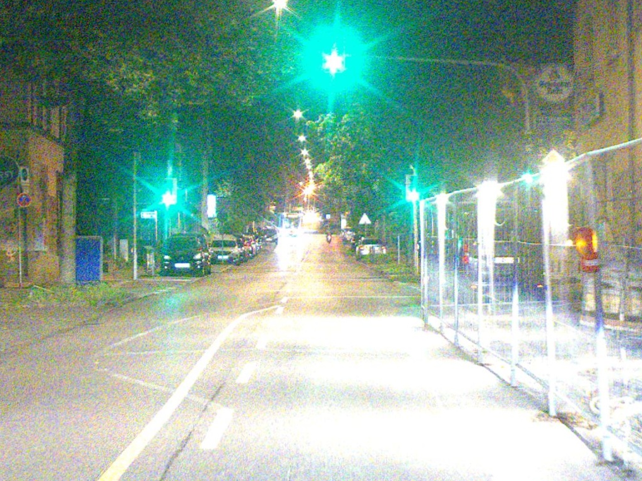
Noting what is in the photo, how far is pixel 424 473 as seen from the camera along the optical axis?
1361 cm

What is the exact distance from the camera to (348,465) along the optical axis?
45.9 feet

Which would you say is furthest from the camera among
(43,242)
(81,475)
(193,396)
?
(43,242)

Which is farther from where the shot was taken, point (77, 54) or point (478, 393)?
point (77, 54)

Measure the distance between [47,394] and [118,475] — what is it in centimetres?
670

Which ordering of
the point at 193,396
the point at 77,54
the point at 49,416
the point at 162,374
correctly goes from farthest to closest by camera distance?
the point at 77,54 > the point at 162,374 > the point at 193,396 > the point at 49,416

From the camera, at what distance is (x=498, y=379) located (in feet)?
73.3

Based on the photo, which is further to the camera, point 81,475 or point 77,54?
point 77,54

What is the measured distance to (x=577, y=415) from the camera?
17959mm

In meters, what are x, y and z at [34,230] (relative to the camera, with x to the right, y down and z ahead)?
(-8.90, -0.31, 67.14)

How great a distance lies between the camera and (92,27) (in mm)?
44807

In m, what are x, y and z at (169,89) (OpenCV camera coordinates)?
(-3.49, -3.47, 49.96)

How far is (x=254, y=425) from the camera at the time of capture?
16730 mm

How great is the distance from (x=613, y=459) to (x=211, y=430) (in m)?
3.40

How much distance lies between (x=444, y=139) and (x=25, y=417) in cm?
6215

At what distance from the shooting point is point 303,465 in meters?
14.0

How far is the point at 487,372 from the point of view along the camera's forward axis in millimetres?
23391

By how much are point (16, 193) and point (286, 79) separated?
10989 mm

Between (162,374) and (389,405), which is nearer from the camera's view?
(389,405)

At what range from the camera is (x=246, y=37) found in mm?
47655

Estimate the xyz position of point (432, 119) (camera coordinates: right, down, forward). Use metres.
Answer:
(4.06, -4.42, 79.22)

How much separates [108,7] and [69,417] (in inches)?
1169

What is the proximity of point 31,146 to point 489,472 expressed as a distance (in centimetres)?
5384
